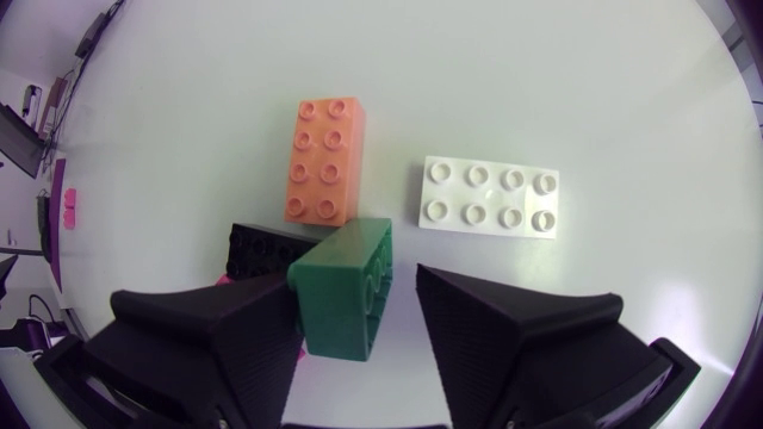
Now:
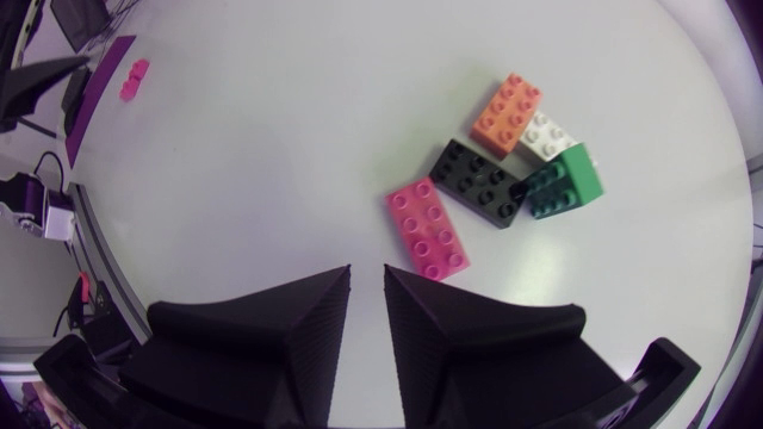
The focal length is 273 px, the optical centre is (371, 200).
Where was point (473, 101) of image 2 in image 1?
[267, 148]
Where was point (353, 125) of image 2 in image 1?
[179, 225]
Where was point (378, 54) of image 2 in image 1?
[185, 133]
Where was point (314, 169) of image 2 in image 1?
[170, 277]
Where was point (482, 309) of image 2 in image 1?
on the gripper
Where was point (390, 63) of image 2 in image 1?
[193, 140]
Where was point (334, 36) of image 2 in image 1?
[158, 127]
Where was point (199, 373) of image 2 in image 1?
on the gripper
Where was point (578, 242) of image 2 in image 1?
hidden
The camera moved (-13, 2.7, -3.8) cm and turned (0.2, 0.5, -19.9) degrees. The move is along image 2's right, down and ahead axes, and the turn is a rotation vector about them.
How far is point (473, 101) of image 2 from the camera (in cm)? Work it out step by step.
Match in image 1: (267, 148)
Lens distortion: too large to triangulate
Depth ~ 19.3 cm
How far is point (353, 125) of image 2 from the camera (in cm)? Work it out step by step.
Match in image 1: (179, 225)
Lens distortion: too large to triangulate
Depth ~ 20.6 cm
